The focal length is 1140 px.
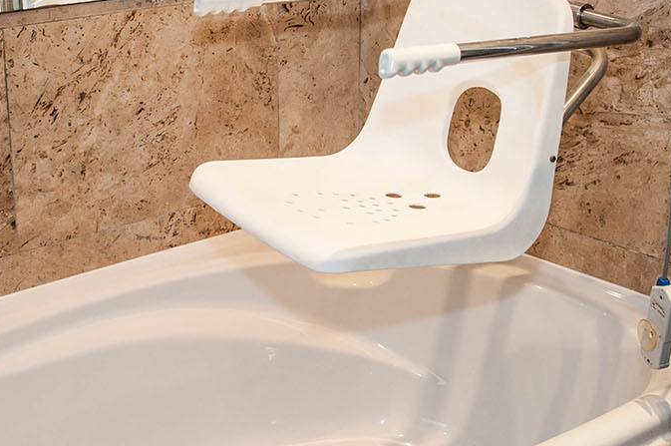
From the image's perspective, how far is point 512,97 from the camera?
1772mm

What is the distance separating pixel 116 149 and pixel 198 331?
1.14 feet

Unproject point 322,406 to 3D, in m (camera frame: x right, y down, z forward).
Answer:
(-0.02, 0.33, 2.09)

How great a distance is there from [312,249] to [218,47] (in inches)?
26.2

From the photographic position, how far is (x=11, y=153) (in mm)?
1814

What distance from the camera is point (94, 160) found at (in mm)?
1929

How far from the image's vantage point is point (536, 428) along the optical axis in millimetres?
1997

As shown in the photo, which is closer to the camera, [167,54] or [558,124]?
[558,124]

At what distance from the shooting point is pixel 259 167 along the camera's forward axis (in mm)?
1876

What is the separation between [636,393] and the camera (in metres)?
1.86

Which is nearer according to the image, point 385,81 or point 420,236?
point 420,236

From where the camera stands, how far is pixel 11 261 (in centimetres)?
187

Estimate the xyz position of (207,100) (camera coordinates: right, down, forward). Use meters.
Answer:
(-0.23, -0.23, 2.08)

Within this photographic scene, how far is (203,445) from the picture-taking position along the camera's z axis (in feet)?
6.59

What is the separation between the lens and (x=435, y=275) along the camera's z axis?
2074 millimetres

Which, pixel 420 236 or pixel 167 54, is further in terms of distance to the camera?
pixel 167 54

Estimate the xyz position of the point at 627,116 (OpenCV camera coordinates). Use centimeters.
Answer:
(49, -18, 193)

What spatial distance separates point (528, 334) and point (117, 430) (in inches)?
28.3

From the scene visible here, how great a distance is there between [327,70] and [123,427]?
0.81 metres

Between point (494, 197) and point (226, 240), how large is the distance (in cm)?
58

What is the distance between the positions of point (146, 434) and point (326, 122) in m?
0.73
